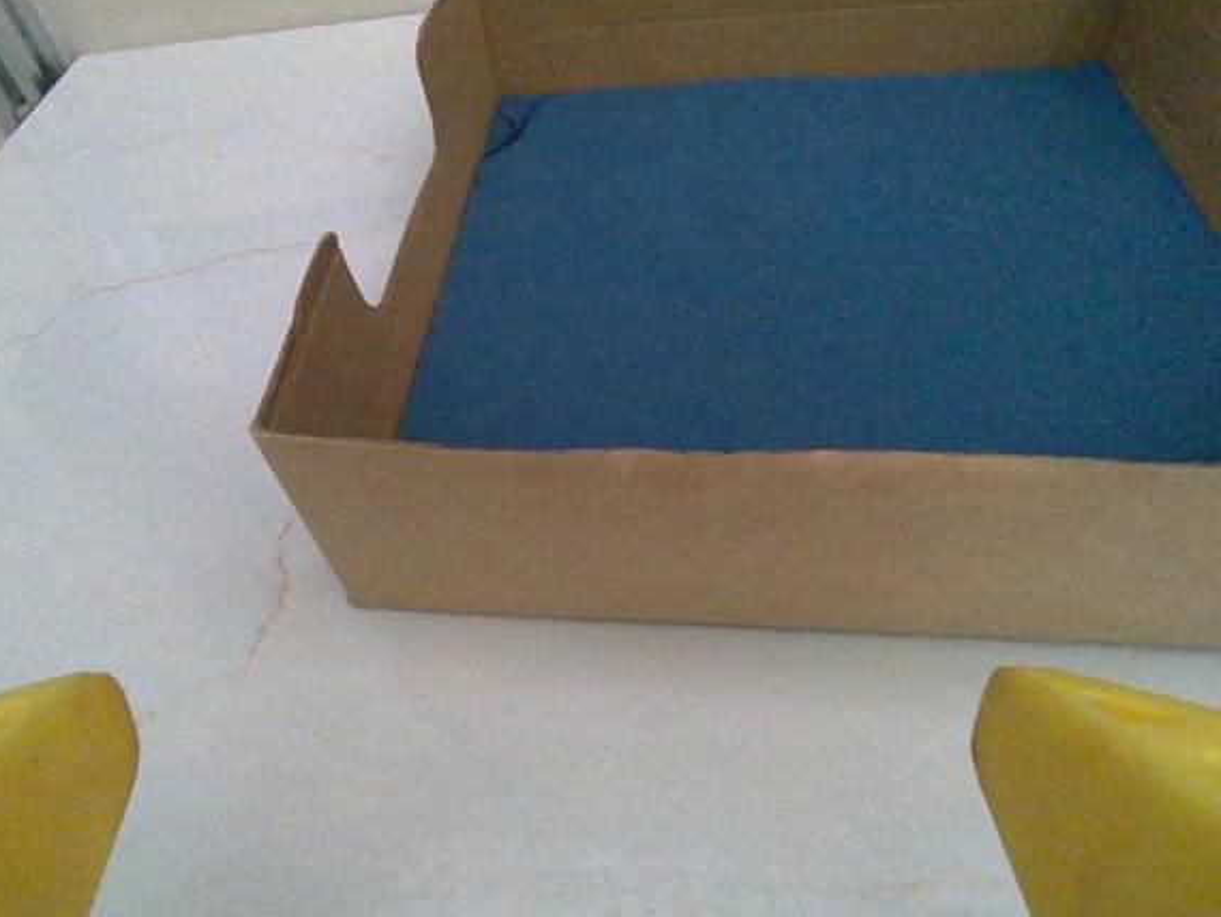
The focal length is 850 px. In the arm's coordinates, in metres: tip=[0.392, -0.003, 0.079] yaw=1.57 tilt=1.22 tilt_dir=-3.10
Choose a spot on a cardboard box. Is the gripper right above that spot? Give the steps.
Cardboard box: pixel (913, 543)
Going straight down, the gripper lands at: (595, 881)
Offset right in the image ≈ 0.055 m
Offset up in the image ≈ 0.037 m
Image right, in the arm's axes = (cos(yaw), sin(yaw)) = (cos(1.57), sin(1.57)) = (0.001, 1.000)
Image up, in the arm's axes = (-sin(yaw), cos(yaw)) = (-1.000, 0.001)
Move = offset right × image right + offset up × image up = 0.055 × (0.001, 1.000) + 0.037 × (-1.000, 0.001) = (-0.037, 0.055) m
Target = tip + move = (0.392, -0.003) + (-0.037, 0.055) = (0.355, 0.052) m
Length of the move = √((-0.037)² + 0.055²) = 0.066 m
Lined up (within 0.02 m)? 0.066 ≥ 0.02, so no
